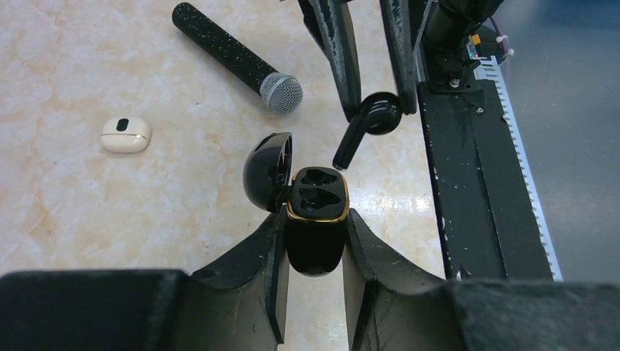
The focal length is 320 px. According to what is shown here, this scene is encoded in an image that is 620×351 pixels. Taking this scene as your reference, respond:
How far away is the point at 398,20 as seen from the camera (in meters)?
0.098

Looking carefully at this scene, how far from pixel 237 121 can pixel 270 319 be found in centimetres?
36.0

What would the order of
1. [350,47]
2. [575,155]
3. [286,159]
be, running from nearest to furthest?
[350,47] < [286,159] < [575,155]

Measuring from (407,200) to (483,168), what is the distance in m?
0.112

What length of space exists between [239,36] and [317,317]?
15.90 inches

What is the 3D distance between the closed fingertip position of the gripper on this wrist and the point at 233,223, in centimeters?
23.3

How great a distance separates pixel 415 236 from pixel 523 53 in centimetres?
35.9

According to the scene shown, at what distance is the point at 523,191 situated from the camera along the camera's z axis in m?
0.392

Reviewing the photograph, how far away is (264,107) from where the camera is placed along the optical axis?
42.5 cm

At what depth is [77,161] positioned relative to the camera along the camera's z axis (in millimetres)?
378

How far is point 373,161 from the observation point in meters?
0.404

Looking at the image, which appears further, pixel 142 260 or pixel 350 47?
pixel 142 260

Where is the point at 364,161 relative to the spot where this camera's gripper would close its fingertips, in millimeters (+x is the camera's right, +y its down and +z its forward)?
(63, -37, 254)

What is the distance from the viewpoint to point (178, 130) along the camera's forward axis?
0.403 meters

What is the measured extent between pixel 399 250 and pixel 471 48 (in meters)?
0.351

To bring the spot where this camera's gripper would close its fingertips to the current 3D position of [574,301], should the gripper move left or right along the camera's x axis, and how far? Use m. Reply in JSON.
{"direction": "right", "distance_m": 0.026}

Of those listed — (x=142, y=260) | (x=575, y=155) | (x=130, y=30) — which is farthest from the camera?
(x=130, y=30)

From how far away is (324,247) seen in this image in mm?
109

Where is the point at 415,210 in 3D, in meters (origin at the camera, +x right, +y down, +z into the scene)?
(0.121, 0.043, 0.380)

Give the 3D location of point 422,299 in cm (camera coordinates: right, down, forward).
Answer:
(1.4, 1.6, 4.0)

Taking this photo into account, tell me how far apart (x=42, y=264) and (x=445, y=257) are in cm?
43.8

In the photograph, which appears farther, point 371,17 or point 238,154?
point 371,17

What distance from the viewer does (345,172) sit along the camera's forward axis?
39.4 centimetres

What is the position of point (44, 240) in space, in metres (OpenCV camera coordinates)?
(-0.294, 0.070, 0.339)

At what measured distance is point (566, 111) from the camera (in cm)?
44.9

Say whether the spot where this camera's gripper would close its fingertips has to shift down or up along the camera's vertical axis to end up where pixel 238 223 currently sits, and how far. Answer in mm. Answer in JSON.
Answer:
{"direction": "down", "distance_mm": 35}

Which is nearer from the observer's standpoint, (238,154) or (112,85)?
(238,154)
